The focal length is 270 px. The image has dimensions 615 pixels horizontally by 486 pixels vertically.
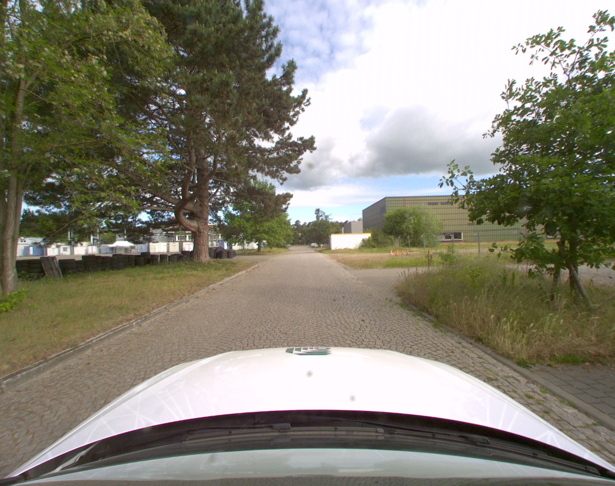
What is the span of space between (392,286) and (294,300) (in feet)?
12.4

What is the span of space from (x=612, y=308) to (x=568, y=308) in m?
0.57

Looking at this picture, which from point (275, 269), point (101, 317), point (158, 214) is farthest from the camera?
point (158, 214)

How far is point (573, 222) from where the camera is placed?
16.3ft

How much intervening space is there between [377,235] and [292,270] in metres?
30.3

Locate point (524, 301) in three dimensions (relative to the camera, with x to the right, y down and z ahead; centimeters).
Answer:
(416, 112, 533)

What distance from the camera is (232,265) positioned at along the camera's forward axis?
17.3 metres

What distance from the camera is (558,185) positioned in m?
4.48

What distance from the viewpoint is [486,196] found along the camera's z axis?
5693 mm

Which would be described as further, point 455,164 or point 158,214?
point 158,214

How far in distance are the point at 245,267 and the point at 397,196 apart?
154 ft

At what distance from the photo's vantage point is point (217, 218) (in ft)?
74.6

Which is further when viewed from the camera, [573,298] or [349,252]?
[349,252]

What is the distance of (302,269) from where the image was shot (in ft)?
53.1

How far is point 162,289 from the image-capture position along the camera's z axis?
799 cm

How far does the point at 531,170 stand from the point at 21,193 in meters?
10.8

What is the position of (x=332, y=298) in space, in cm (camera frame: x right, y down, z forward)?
(68, 152, 765)

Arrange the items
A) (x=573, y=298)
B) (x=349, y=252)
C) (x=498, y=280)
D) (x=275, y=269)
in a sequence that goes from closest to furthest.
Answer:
(x=573, y=298) → (x=498, y=280) → (x=275, y=269) → (x=349, y=252)

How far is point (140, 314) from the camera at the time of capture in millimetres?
5992

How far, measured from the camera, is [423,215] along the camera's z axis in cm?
4148

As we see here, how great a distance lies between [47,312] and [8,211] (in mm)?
2523

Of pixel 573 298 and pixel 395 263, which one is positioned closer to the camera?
pixel 573 298

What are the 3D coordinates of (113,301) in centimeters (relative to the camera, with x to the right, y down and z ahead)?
(-458, 136, 641)
